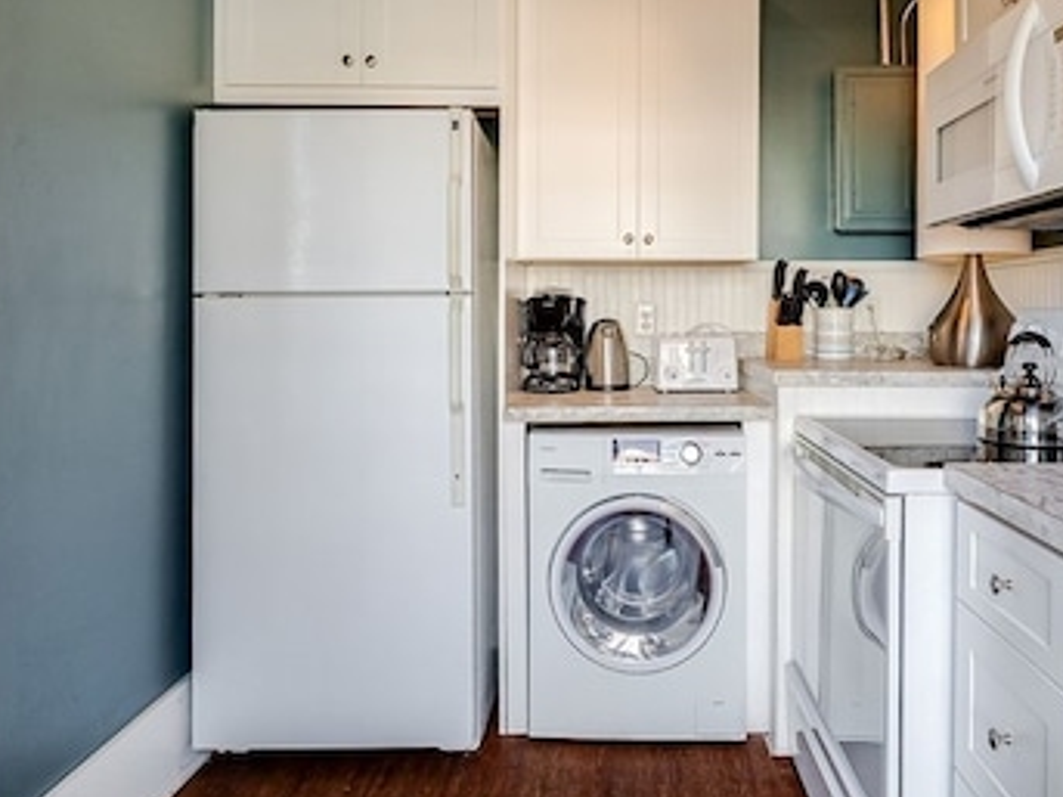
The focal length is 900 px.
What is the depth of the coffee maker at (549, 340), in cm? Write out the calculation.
Opposite edges: (554, 288), (551, 393)
Physical size ≈ 35.0 cm
Size in pixels = √((554 - 551)² + (393 - 288)²) = 105 px
Distance from the camera = focal length · physical size / size in pixels = 900 · 35.0 / 105 = 300.0 cm
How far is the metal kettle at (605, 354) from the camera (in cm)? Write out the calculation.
Opposite edges: (608, 317), (608, 391)
Physical size ≈ 24.5 cm
Size in pixels = 391 - 317 = 74 px
Distance from the camera = focal length · physical size / size in pixels = 900 · 24.5 / 74 = 298.0 cm
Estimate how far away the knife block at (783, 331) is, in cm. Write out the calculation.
Opposite edges: (784, 298), (784, 365)
Physical size ≈ 23.4 cm
Size in pixels = 365 - 298 = 67 px
Distance from the camera = focal length · physical size / size in pixels = 900 · 23.4 / 67 = 314.3 cm
